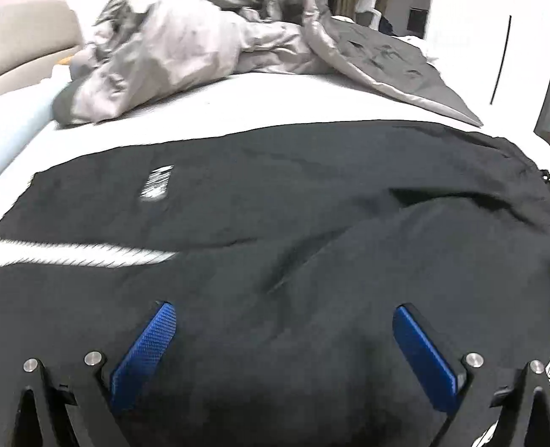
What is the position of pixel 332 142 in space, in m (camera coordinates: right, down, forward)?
(0.083, -0.119, 0.362)

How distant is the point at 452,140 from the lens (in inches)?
15.14

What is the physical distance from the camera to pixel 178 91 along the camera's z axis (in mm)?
581

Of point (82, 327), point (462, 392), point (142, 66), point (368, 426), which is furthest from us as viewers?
point (142, 66)

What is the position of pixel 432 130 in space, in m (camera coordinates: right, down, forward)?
(0.298, -0.181, 0.409)

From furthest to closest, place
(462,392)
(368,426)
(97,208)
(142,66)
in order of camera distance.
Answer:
(142,66) → (97,208) → (368,426) → (462,392)

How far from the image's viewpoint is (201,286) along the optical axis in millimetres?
178

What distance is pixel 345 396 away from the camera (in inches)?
4.56

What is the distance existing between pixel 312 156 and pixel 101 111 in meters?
0.52

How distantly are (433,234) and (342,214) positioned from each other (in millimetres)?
85

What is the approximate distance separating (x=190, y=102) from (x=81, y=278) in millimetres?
494

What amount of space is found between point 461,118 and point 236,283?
723mm

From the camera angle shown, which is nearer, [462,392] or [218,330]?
[462,392]

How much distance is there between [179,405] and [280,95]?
2.082 ft

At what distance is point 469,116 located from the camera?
0.56 m

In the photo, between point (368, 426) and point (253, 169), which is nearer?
point (368, 426)

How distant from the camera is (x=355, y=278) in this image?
16.9cm

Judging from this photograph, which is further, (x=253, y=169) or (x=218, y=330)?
(x=253, y=169)

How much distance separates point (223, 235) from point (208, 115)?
0.36m

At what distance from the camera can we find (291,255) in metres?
0.19

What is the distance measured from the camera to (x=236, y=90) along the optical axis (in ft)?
2.00

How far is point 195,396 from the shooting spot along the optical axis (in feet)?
0.39

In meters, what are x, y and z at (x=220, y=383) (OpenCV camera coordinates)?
(-0.031, 0.090, 0.125)
